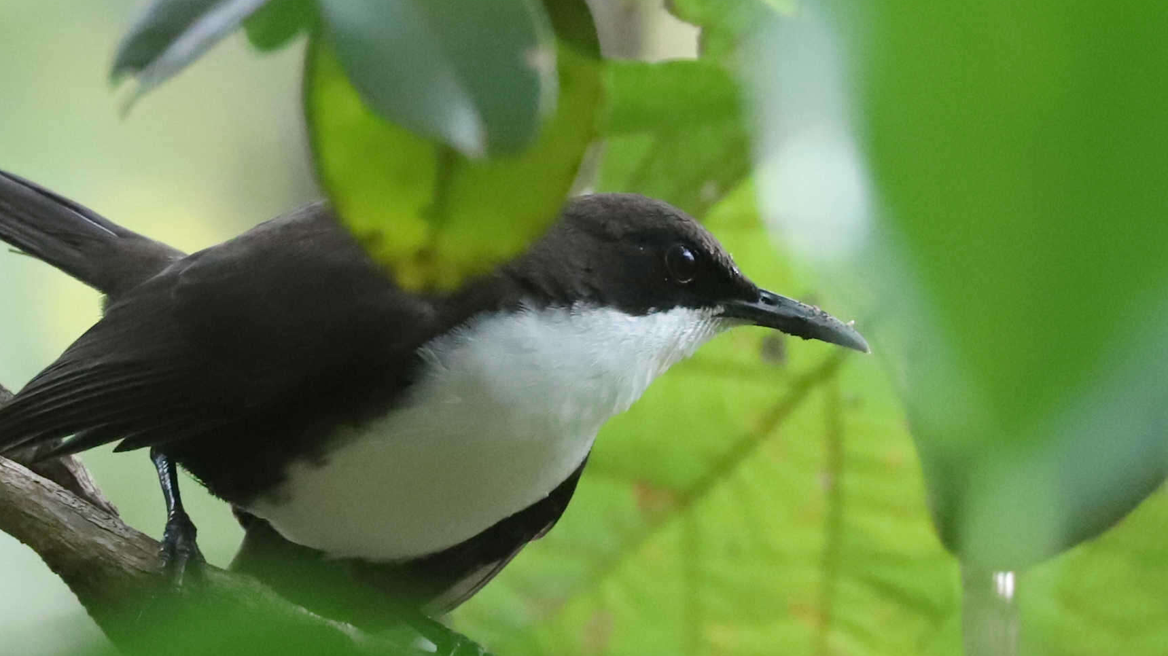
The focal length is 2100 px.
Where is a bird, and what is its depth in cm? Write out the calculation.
Position in the image: (362, 380)
Edges: (22, 387), (865, 346)
Apparent span = √((865 − 22)² + (387 − 346)²) = 844 px
Actual span ≈ 16.8 cm
Distance = focal length × actual span ÷ apparent span = 2100 × 16.8 ÷ 844 = 41.8 cm
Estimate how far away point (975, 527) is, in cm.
18.4
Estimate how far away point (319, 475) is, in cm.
41.7
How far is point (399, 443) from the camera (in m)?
0.408
